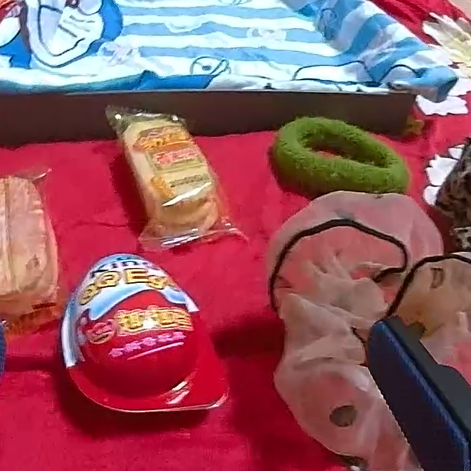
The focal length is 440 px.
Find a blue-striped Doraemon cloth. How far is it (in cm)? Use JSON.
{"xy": [197, 22], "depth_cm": 39.1}
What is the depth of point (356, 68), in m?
0.336
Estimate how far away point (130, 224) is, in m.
0.227
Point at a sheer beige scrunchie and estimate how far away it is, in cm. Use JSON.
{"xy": [345, 296], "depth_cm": 13.7}
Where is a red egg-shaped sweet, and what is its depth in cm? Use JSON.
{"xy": [137, 338], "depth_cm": 13.5}
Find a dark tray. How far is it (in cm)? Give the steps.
Position in the image: (197, 117)
Endpoints: (197, 90), (198, 135)
Size in the image = sqrt((198 - 197)^2 + (135 - 90)^2) = 45 px
Physical size ≈ 3.0 cm
Distance from the camera = focal length * physical size / size in the image = 440 * 3.0 / 45 = 29.3 cm
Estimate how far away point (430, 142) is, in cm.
27.8
